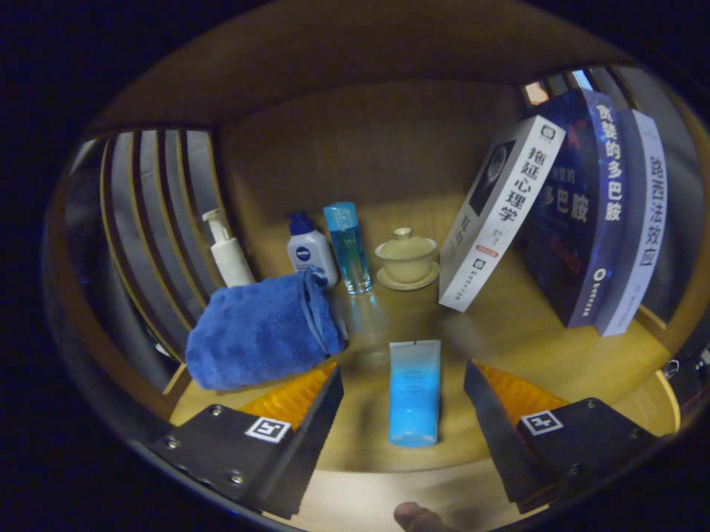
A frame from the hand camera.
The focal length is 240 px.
The blue towel at (257, 332) is at a depth of 199 mm.
The actual distance between the bench at (515, 332) and the point at (296, 358) is close to 215 mm.
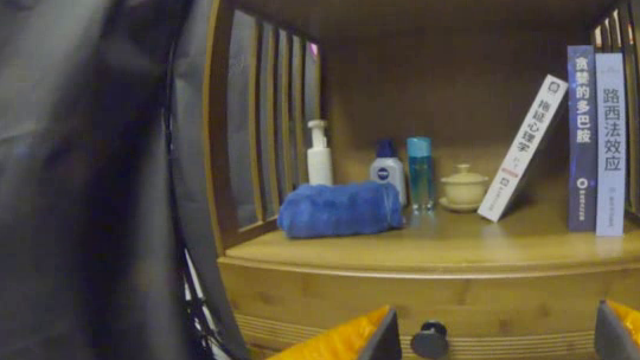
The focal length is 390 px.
The lidded cup at (464, 188) is at a depth of 590 mm.
The actual distance between the wooden cabinet at (455, 290) and the white pump bottle at (318, 154) is close to 406 mm.
